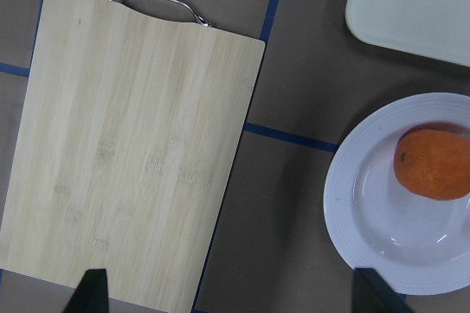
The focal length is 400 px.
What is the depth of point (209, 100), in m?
0.439
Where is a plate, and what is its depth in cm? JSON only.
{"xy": [409, 236], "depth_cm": 45.3}
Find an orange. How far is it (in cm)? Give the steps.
Pixel: (432, 158)
Edges: (431, 129), (431, 198)
Size in the image = 198 - 129 = 69 px
True size ~ 6.8 cm
Depth = focal length * true size / size in the image = 400 * 6.8 / 69 = 39.4 cm
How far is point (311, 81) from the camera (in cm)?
43.8
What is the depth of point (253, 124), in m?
0.448
